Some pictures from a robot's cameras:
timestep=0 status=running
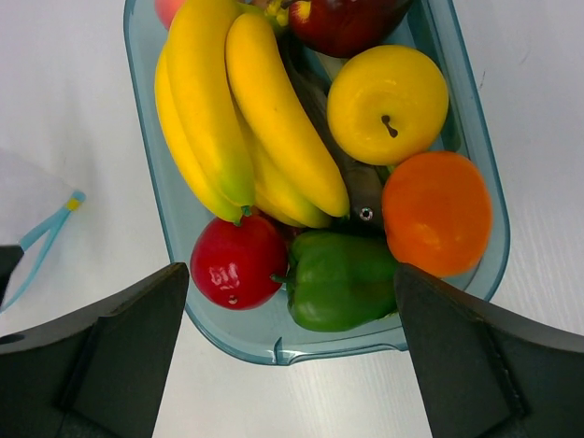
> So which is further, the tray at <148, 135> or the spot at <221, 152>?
The tray at <148, 135>.
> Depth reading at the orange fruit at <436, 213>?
21.6 cm.
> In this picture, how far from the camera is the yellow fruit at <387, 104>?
22.4 cm.
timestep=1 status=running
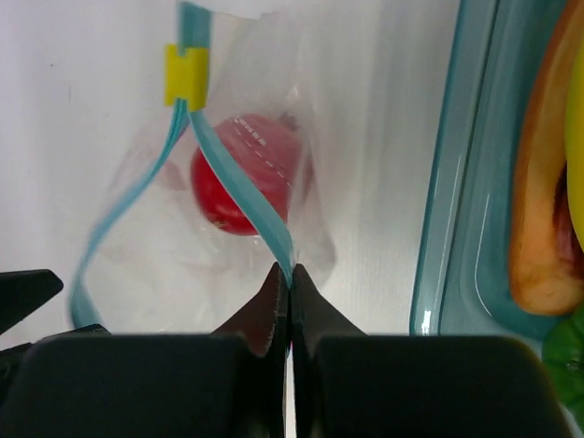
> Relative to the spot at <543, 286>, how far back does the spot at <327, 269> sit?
7.8 cm.
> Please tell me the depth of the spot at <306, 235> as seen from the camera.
27.8 cm.
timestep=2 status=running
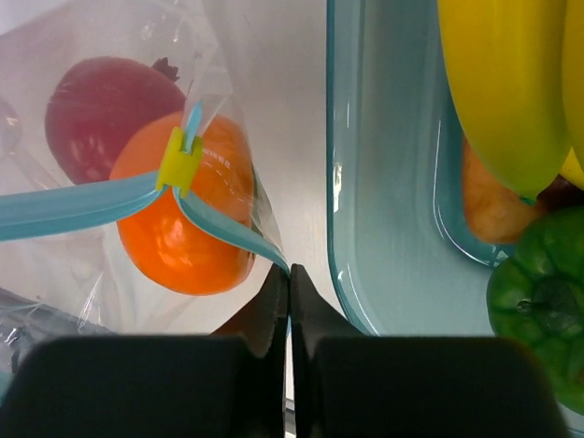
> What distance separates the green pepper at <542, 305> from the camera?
14.6 cm.
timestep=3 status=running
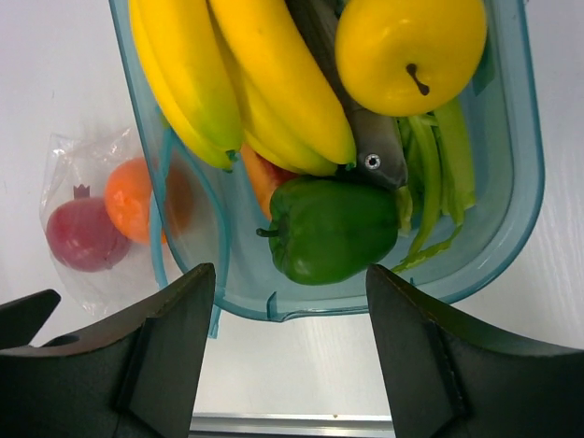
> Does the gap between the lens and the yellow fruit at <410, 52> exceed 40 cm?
No.
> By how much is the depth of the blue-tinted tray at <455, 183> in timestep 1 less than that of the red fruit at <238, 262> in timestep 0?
10.8 cm.
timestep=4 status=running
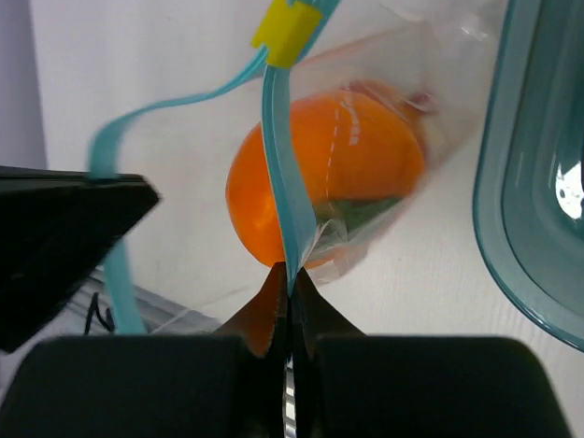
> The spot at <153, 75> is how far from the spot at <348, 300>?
33.9 cm.
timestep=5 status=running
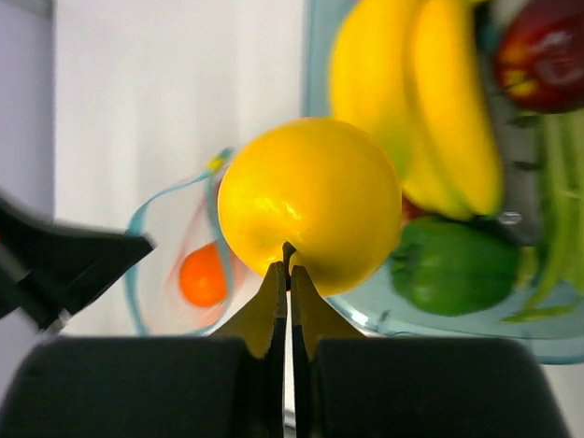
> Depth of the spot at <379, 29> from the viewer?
23.1 cm.
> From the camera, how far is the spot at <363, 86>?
23.6 cm.
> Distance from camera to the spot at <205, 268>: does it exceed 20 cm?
Yes.
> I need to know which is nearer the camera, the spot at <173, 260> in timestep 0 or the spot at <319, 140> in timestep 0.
The spot at <319, 140> in timestep 0.
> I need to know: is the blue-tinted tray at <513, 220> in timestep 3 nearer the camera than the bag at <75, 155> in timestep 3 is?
Yes.
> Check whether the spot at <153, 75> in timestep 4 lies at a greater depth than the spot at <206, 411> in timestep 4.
Yes.
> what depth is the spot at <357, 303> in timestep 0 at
25.5 cm.
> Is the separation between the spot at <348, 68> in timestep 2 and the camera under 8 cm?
No.
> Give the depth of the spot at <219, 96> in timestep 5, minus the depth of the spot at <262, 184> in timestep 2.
22.6 cm.
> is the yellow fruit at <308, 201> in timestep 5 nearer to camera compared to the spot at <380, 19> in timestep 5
Yes.
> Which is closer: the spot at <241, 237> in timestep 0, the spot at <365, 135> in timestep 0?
The spot at <365, 135> in timestep 0.
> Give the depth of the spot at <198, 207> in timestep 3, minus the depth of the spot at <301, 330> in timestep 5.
21.9 cm.
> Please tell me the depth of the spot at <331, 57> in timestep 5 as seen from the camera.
29.4 cm.
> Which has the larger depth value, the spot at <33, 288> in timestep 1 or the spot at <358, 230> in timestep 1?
The spot at <358, 230> in timestep 1.
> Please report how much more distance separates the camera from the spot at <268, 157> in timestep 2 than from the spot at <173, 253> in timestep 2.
12.7 cm.
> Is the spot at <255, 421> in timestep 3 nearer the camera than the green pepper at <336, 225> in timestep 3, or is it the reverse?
The green pepper at <336, 225> in timestep 3.
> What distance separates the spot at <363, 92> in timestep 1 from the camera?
24.4 cm.
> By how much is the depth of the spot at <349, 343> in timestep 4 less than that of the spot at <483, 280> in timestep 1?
20.5 cm.
